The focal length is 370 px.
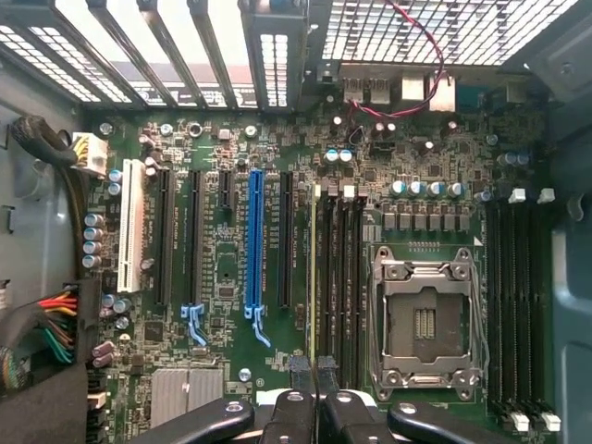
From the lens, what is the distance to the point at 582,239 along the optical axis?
23.4cm

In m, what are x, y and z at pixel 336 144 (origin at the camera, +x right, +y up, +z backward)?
(0.029, 0.057, -0.255)

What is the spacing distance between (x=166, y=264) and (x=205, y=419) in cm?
17.2

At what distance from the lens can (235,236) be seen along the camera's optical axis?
24.9 centimetres

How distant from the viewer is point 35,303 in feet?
0.630

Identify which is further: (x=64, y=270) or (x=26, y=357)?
(x=64, y=270)

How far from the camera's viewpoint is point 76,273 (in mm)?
245

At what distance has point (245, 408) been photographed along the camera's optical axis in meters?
0.086

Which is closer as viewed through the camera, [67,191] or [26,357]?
[26,357]

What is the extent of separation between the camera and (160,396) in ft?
0.760

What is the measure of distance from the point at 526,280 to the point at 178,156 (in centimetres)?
25.7

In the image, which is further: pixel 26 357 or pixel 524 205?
pixel 524 205

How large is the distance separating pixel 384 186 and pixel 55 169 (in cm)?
21.2

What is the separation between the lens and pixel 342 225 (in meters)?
0.249

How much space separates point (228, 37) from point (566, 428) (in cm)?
31.4

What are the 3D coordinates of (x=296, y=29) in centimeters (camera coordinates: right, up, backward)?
(0.1, 8.4, -15.5)

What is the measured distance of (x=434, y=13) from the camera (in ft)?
0.573

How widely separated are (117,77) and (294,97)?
0.341 ft

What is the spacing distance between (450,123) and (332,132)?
80 mm

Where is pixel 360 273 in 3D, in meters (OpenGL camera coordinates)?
(0.044, -0.032, -0.248)

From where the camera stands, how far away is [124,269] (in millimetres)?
231
